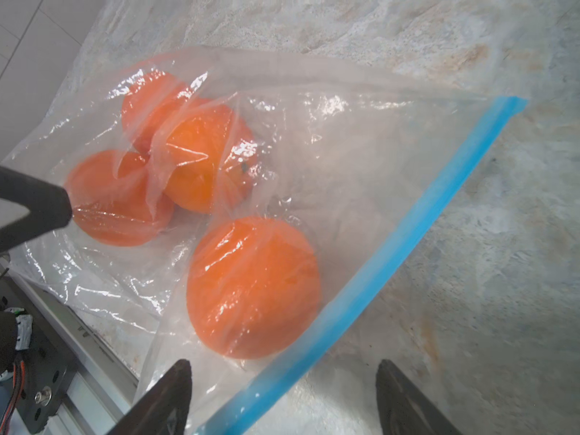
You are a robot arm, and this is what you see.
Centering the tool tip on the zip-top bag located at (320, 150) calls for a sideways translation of 1.2in to the right.
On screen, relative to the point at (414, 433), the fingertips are higher.
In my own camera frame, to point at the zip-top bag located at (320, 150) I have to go up.
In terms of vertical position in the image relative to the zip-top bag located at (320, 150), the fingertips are further down.
